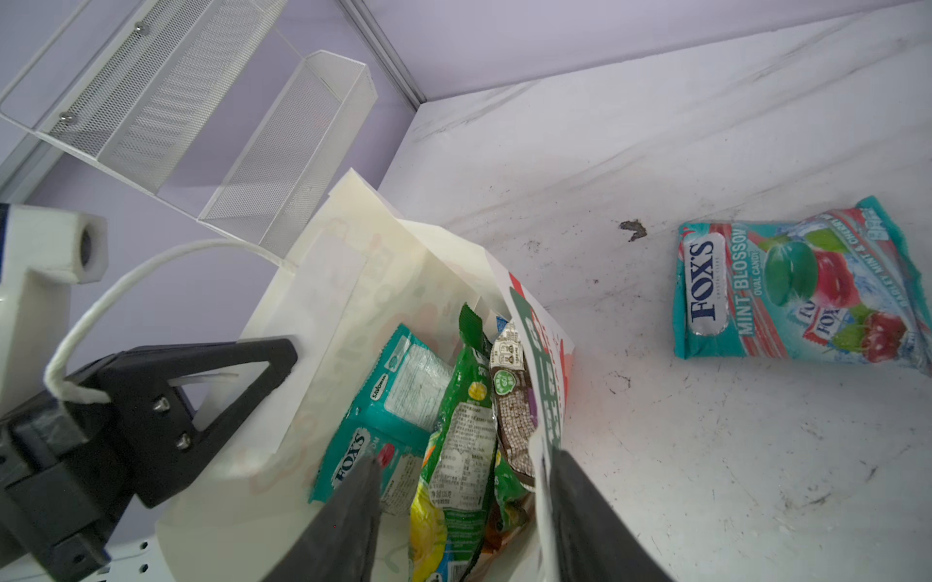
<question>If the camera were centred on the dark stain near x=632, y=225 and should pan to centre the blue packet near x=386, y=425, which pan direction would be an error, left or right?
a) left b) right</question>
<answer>b</answer>
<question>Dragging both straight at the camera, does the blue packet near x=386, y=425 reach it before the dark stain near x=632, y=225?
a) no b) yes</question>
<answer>b</answer>
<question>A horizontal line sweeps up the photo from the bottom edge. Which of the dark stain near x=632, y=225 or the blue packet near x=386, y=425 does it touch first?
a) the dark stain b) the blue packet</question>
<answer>b</answer>
